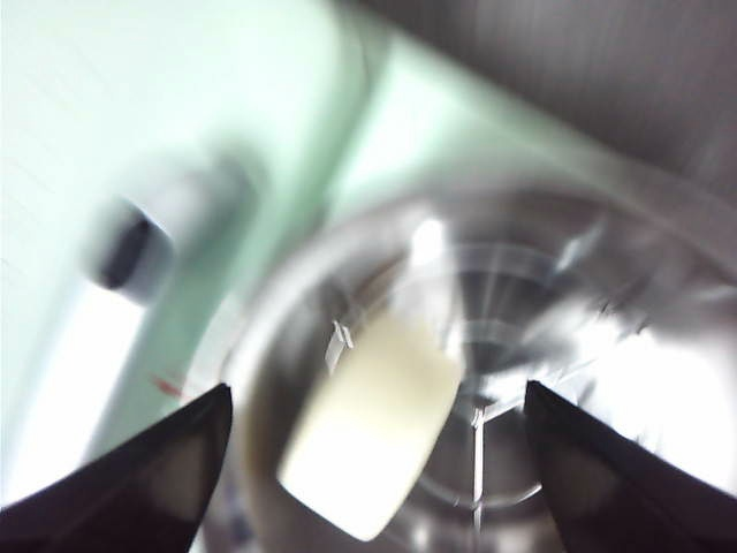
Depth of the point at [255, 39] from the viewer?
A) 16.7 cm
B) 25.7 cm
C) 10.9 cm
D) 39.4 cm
A)

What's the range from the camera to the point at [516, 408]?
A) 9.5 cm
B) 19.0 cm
B)

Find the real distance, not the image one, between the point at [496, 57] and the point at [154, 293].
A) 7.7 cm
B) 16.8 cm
B)

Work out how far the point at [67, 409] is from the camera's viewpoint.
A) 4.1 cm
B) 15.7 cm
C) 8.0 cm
B)

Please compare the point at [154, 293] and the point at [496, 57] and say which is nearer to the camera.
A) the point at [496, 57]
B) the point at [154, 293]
B)

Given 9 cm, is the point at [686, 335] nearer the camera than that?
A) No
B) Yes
A)

